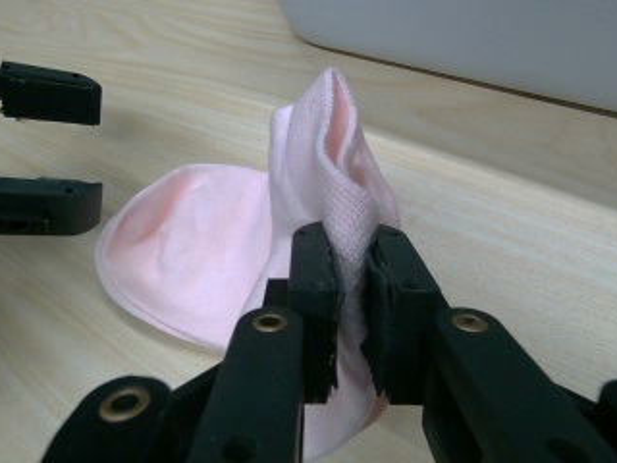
is the camera less than 3.4 inches away from point (4, 325)
Format: JSON -> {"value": false}
Tell me how far into the scene point (560, 269) sits, measured from the camera. Report lengths in inches. Format: JSON -> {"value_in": 6.0}
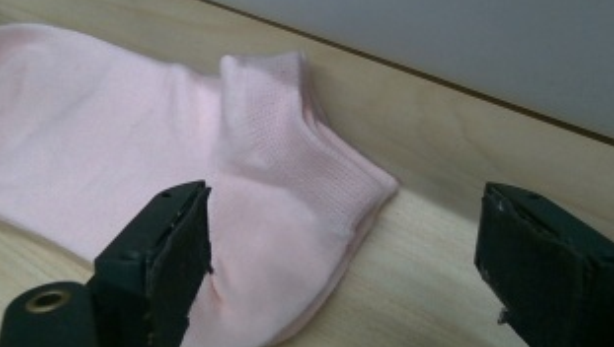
is the camera less than 10 inches away from point (89, 200)
Format: JSON -> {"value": true}
Tell me how far into the scene point (455, 290) sits, measured from the camera. Report lengths in inches. Format: JSON -> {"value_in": 4.8}
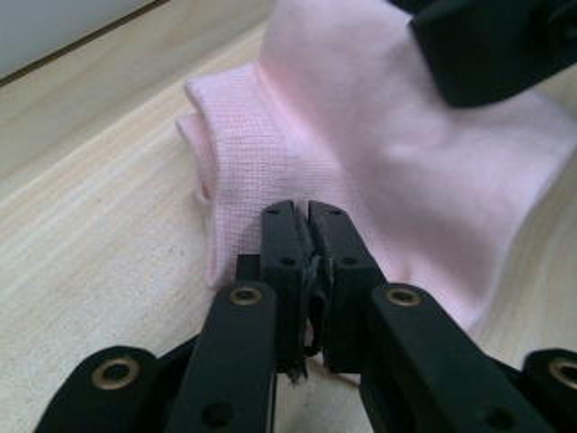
is the camera less than 3 inches away from point (568, 248)
Format: JSON -> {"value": false}
Tell me how far into the scene point (280, 267) sits, measured from the camera. Report lengths in inches. Format: JSON -> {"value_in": 2.8}
